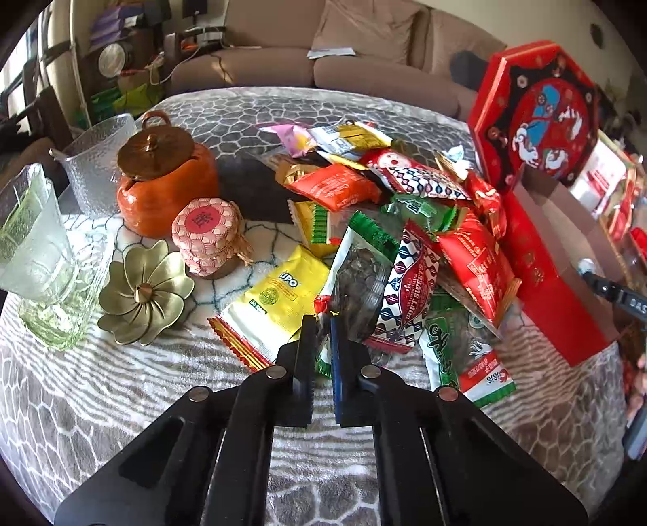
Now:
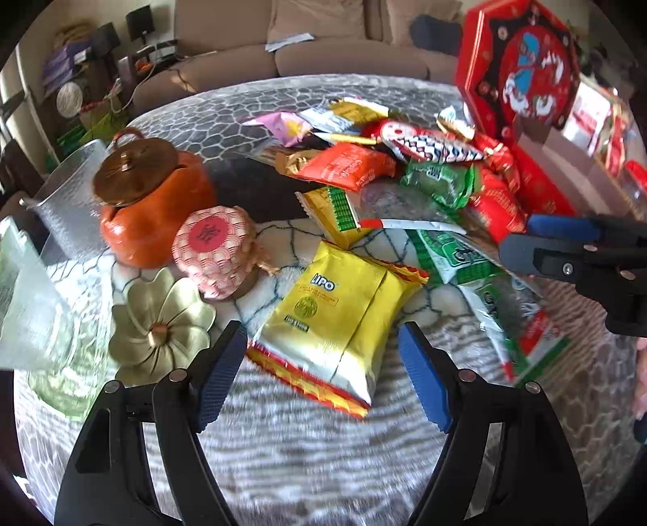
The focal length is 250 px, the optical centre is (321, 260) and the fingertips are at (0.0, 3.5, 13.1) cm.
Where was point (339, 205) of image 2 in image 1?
[319, 220]
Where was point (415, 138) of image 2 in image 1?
[404, 170]
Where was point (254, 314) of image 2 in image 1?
[225, 295]
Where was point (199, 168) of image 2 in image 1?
[209, 162]
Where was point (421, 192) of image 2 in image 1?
[400, 222]
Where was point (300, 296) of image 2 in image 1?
[266, 286]
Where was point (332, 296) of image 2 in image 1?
[293, 292]
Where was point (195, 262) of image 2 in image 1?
[186, 240]
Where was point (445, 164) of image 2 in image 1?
[427, 199]
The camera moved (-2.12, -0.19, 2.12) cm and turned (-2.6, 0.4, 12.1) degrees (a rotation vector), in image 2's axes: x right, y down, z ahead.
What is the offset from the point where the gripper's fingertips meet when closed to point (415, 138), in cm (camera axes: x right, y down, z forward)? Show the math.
In image 1: (404, 170)
Lens distortion: too large to triangulate
Estimated depth ≈ 16.6 cm
Right of the camera ≈ 7.2 cm
Down from the camera ≈ -9.4 cm
Offset = (right, down, depth) − fingertips = (7.2, -9.4, 16.6) − (0.0, 3.5, 13.1) = (7.2, -12.9, 3.5) cm
Between the fingers? no
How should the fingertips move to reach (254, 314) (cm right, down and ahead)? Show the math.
In image 1: (225, 295)
Lens distortion: too large to triangulate
Estimated depth ≈ 13.8 cm
Right of the camera ≈ -3.9 cm
Down from the camera ≈ 3.1 cm
Offset = (right, down, depth) − fingertips = (-3.9, 3.1, 13.8) − (0.0, 3.5, 13.1) = (-3.9, -0.4, 0.7) cm
Between the fingers? maybe
